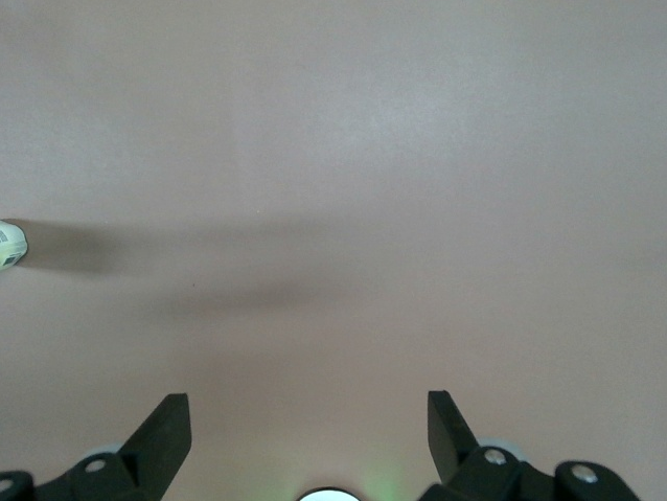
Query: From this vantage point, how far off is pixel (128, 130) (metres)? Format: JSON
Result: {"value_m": 0.579}
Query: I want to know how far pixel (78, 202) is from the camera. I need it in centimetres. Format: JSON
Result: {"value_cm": 60.0}
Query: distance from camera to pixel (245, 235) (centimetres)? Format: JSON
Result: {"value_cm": 61.1}
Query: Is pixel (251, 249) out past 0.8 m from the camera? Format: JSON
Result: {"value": false}
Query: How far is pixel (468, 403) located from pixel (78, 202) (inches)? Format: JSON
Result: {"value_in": 27.3}
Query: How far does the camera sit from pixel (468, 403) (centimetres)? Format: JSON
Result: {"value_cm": 67.2}
